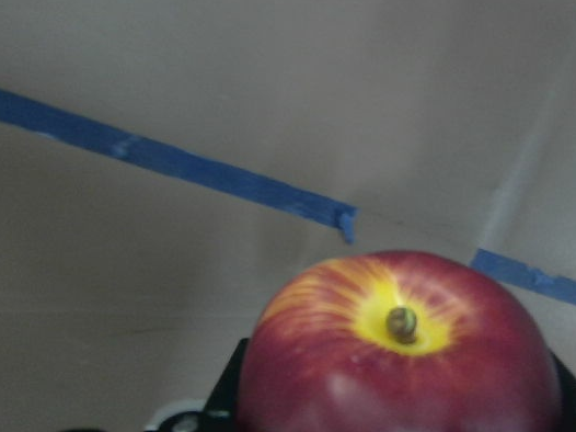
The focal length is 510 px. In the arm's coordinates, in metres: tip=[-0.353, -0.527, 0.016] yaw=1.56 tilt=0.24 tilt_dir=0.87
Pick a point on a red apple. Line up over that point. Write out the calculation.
Red apple: pixel (396, 340)
Spot straight below the gripper: (374, 325)
Gap right in the image: about -0.005 m, after correcting for the viewing angle (in raw pixels, the point is right of the landing spot)
Gap up in the image: about 0.026 m, after correcting for the viewing angle (in raw pixels, the point is below the landing spot)
Image right, in the arm's axes = (cos(yaw), sin(yaw)) = (cos(1.56), sin(1.56)) = (0.011, 1.000)
Image up, in the arm's axes = (-sin(yaw), cos(yaw)) = (-1.000, 0.011)
Move = gap right * image right + gap up * image up = -0.005 * (0.011, 1.000) + 0.026 * (-1.000, 0.011) = (-0.026, -0.005) m
Target = tip + move = (-0.353, -0.527) + (-0.026, -0.005) = (-0.379, -0.532) m
Distance to move = sqrt((-0.026)^2 + (-0.005)^2) = 0.026 m
Lined up to begin with (within 0.02 m)? 0.026 >= 0.02, so no
